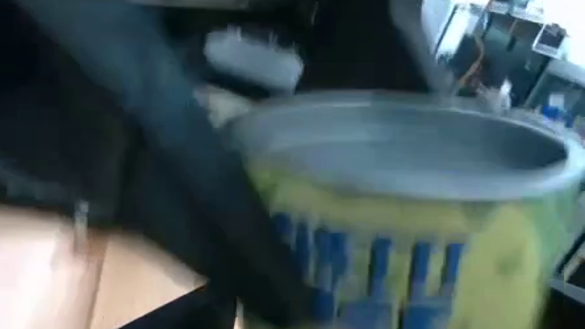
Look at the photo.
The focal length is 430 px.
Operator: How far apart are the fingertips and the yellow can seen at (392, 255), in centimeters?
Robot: About 4.8 cm.
